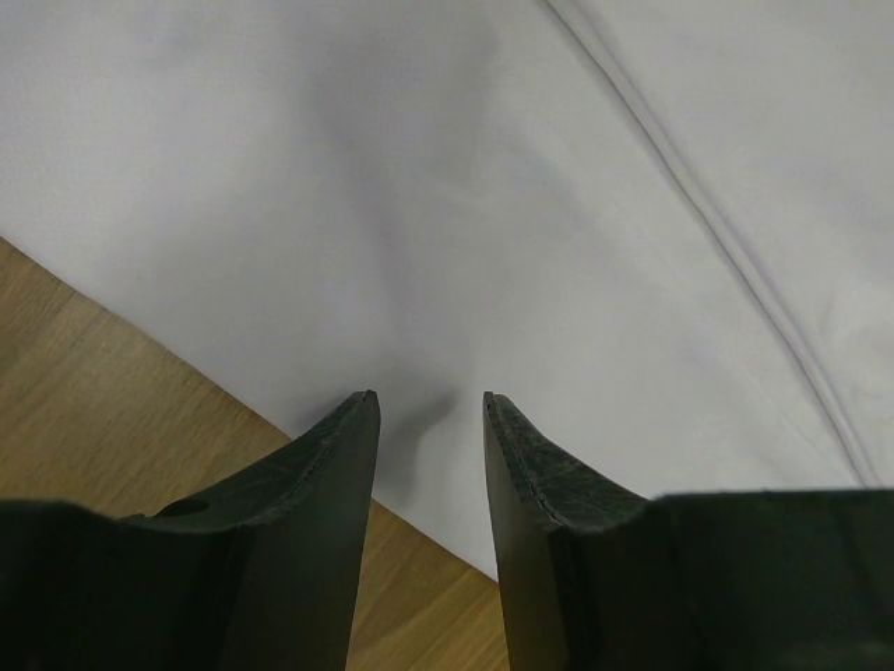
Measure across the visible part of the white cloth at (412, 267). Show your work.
Real size ~ 13.2 cm
Edge pixels: (297, 432), (571, 40)
Size in pixels = sqrt((571 - 297)**2 + (432 - 40)**2) = 478 px
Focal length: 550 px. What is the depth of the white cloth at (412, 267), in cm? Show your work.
Depth = focal length * real size / size in pixels = 550 * 13.2 / 478 = 15.2 cm
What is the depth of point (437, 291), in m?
0.157
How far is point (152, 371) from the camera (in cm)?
14.2
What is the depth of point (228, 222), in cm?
13.6
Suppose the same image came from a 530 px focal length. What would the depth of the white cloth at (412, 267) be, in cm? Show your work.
Depth = focal length * real size / size in pixels = 530 * 13.2 / 478 = 14.6 cm
